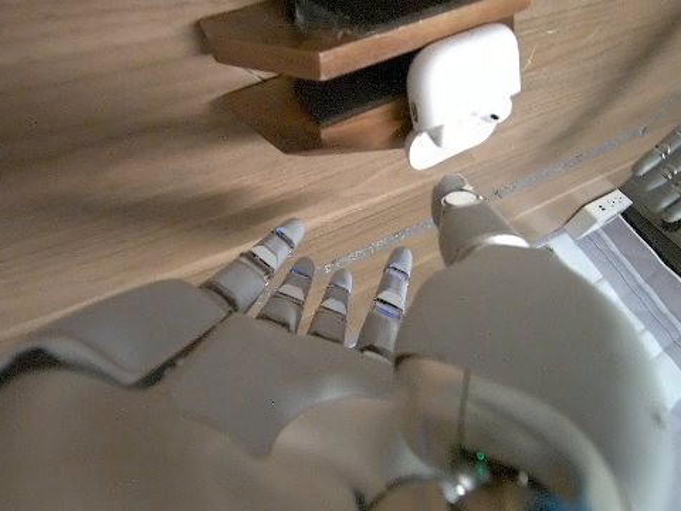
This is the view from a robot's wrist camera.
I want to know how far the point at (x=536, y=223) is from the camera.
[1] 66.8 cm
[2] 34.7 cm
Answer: 1
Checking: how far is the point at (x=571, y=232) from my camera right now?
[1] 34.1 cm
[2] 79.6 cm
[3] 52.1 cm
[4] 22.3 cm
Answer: 2
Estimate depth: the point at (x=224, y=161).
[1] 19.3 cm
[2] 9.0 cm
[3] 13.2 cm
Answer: 1
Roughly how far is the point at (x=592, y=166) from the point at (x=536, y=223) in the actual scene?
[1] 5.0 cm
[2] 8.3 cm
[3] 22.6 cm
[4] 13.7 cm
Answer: 4
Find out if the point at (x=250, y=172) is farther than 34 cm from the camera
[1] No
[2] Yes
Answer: 1
